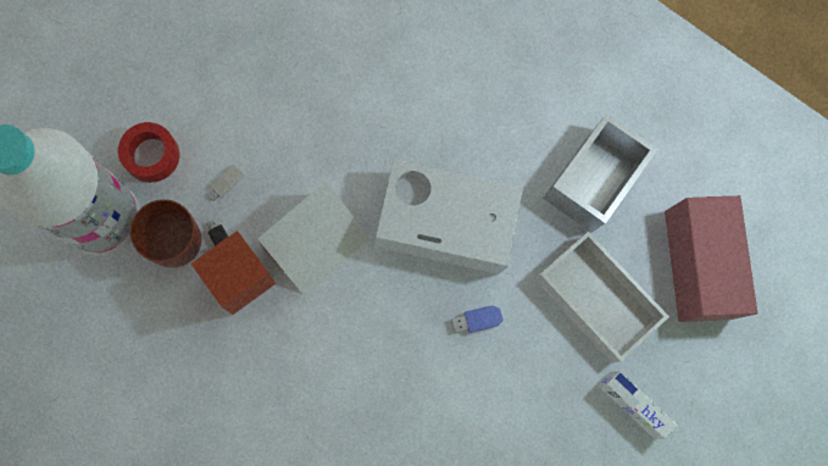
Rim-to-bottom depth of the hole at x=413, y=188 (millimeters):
15
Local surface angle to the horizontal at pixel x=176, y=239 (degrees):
0
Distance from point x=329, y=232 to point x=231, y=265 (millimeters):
94
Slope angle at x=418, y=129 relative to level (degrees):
0
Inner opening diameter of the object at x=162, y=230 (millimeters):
51
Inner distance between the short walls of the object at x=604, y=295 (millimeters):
91
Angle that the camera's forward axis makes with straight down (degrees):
13
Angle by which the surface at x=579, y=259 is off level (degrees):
0
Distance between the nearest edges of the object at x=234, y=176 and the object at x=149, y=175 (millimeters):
37
